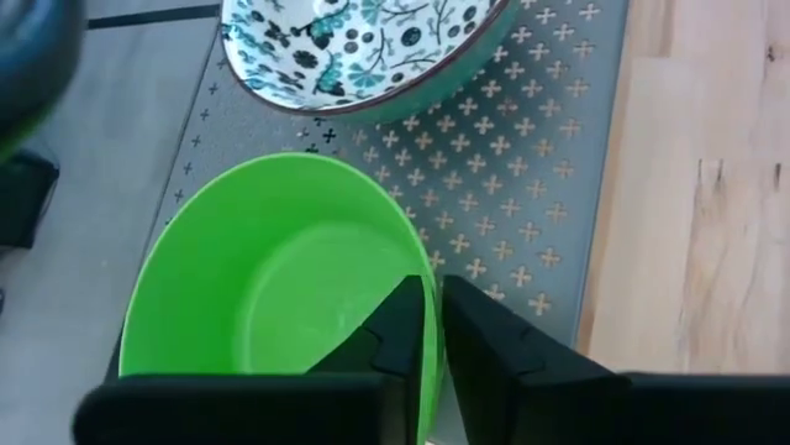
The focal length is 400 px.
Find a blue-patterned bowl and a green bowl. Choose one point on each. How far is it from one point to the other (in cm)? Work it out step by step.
Blue-patterned bowl: pixel (368, 59), depth ≈ 18.5 cm
Green bowl: pixel (289, 247), depth ≈ 15.1 cm
Offset across the image ≈ 9.0 cm
Depth offset = 18.5 − 15.1 = 3.4 cm
Straight-line distance = √(offset across the image² + depth offset²) = √(9.0² + 3.4²) = 9.6 cm
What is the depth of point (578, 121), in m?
0.145
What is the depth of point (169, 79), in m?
1.863
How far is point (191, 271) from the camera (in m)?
0.137
